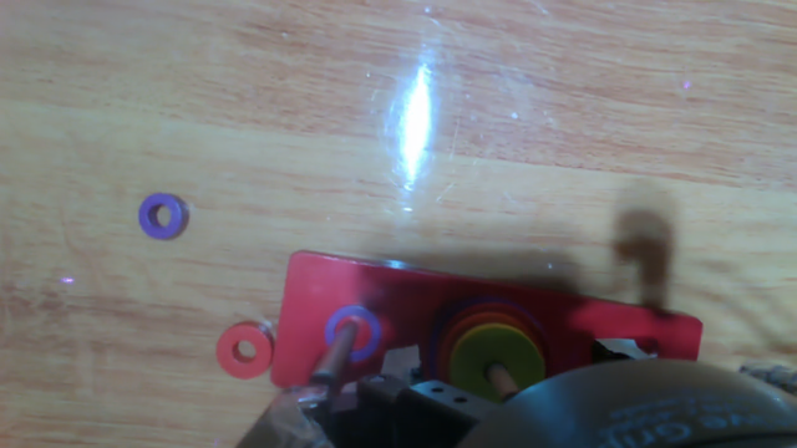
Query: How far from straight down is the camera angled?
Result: 3 deg
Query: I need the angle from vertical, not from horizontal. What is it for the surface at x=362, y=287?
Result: 88 deg
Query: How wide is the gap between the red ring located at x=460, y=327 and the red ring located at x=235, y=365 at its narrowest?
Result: 2.9 inches
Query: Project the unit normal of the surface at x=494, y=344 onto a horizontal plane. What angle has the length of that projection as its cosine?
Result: 86 deg
